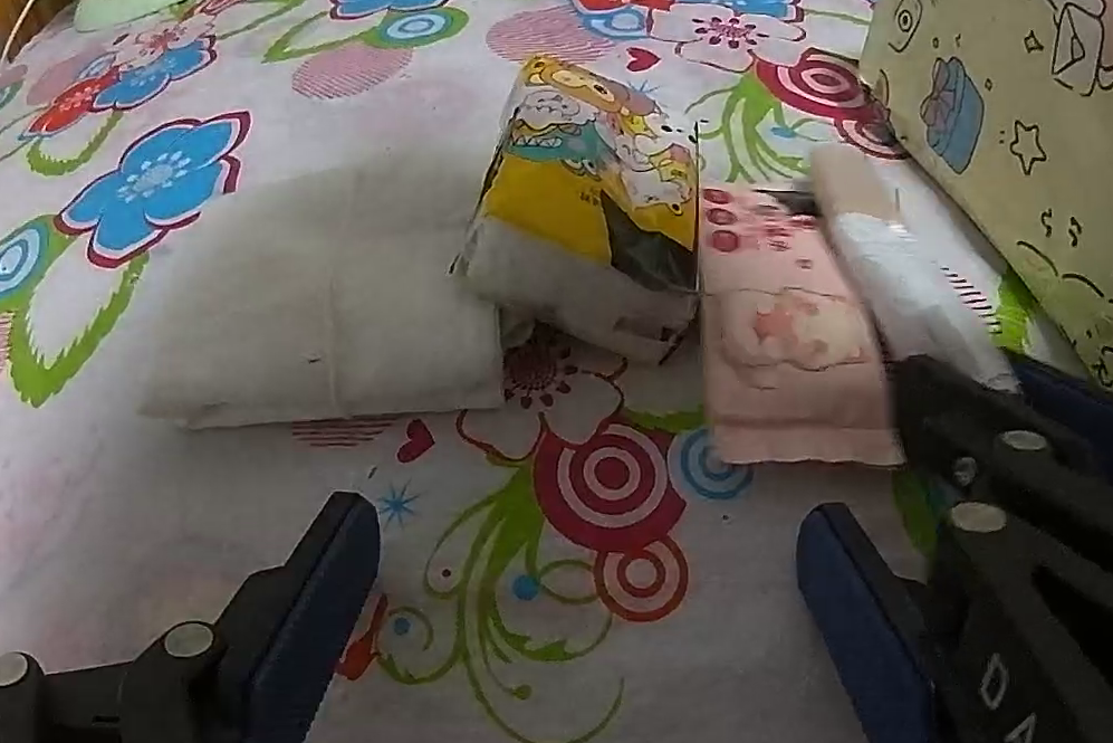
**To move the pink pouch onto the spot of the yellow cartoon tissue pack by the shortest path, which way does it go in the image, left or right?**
left

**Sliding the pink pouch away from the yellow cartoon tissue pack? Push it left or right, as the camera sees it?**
right

